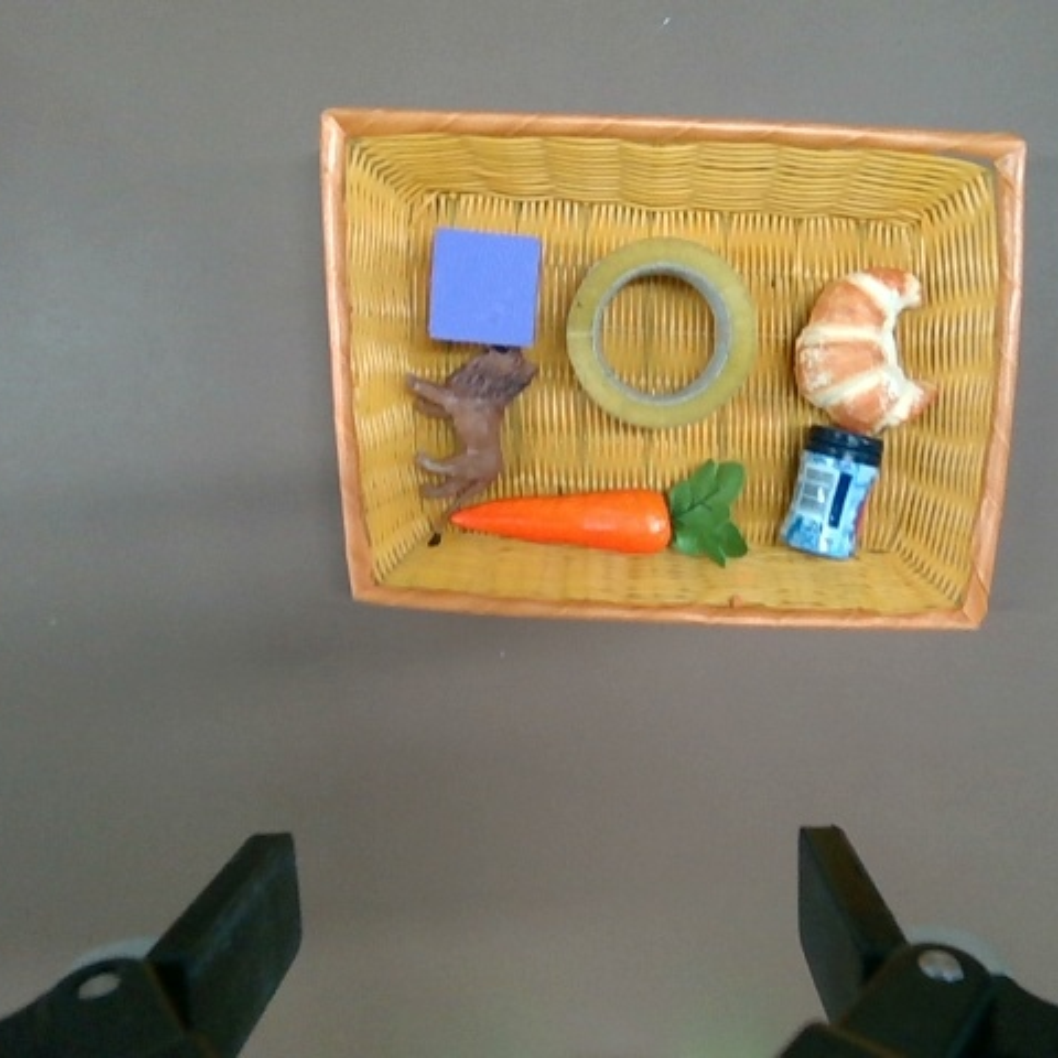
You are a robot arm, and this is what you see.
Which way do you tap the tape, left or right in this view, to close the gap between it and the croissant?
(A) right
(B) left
A
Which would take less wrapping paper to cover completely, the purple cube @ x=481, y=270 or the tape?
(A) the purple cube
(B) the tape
A
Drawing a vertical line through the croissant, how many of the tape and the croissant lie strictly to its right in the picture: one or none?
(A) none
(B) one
A
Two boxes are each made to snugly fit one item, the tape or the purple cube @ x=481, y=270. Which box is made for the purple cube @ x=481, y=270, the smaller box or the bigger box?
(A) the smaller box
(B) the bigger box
A
